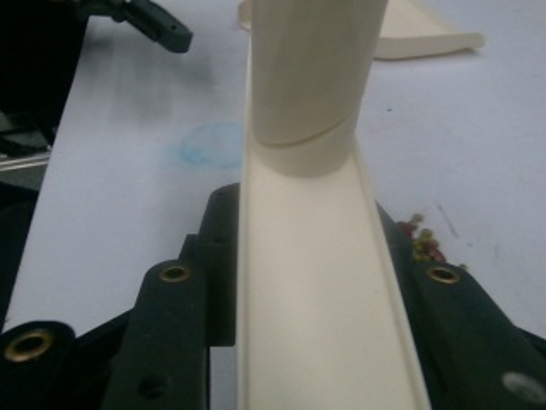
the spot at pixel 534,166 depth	21.2 cm
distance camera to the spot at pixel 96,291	16.0 cm
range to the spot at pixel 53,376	5.1 cm
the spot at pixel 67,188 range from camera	20.4 cm
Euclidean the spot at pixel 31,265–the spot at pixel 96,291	3.8 cm
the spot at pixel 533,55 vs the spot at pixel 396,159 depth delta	8.4 cm
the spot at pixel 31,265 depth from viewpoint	16.9 cm
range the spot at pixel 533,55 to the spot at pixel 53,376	37.3 cm
